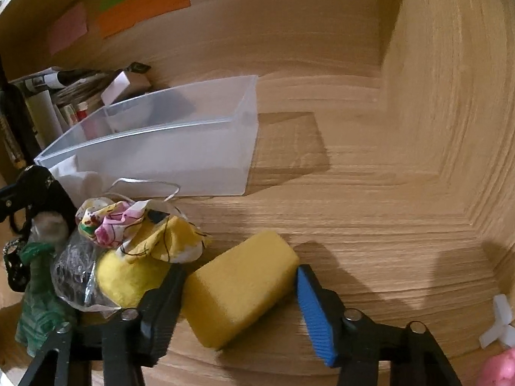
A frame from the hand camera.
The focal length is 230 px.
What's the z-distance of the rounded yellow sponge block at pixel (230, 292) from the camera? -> 10.2 cm
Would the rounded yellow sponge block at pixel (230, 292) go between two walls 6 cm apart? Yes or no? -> yes
